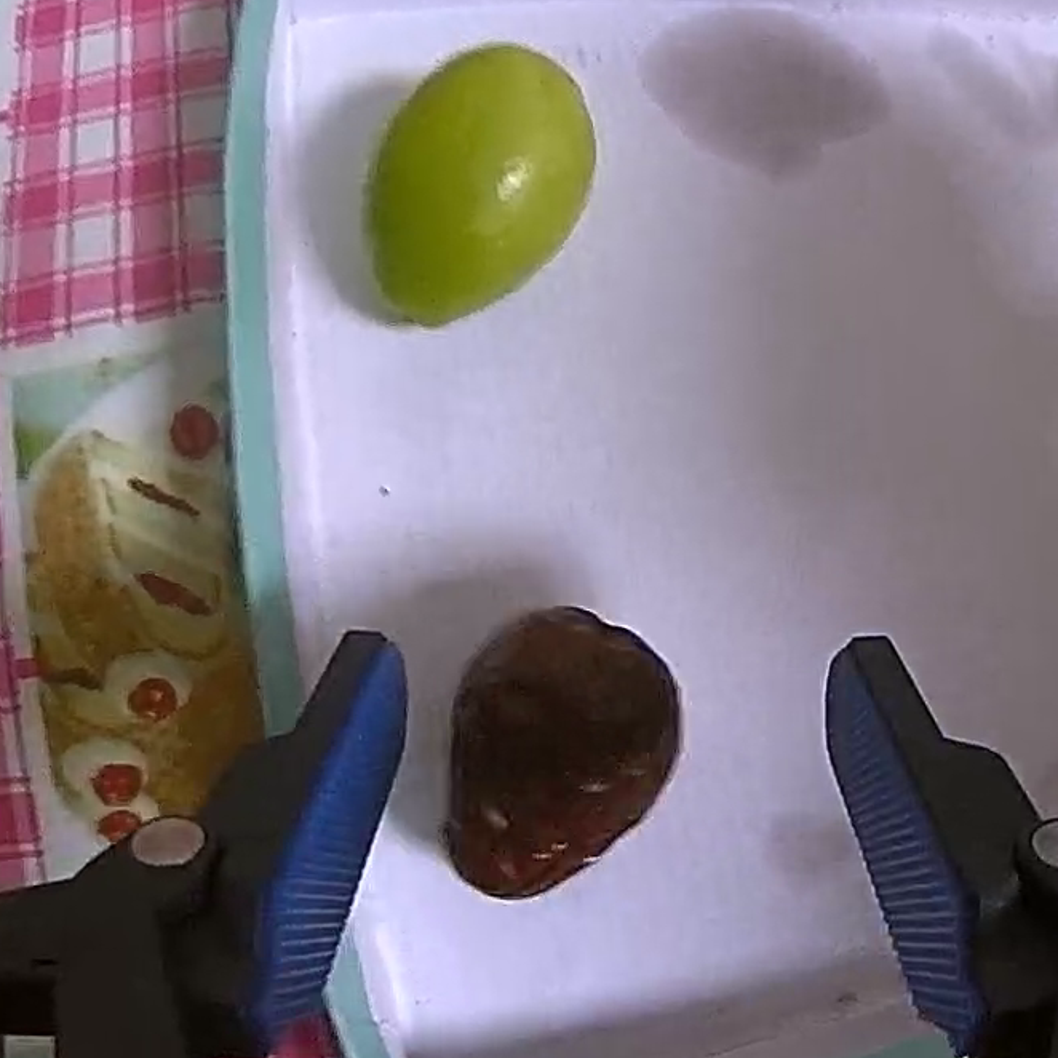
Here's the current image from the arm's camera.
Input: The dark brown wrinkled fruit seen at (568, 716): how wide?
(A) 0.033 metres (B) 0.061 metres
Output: (A) 0.033 metres
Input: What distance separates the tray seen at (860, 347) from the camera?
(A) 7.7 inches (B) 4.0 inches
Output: (A) 7.7 inches
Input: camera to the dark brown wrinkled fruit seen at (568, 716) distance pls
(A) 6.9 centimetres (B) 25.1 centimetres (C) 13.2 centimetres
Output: (C) 13.2 centimetres
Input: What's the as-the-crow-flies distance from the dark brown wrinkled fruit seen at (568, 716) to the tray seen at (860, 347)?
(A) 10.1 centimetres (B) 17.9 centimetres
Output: (A) 10.1 centimetres
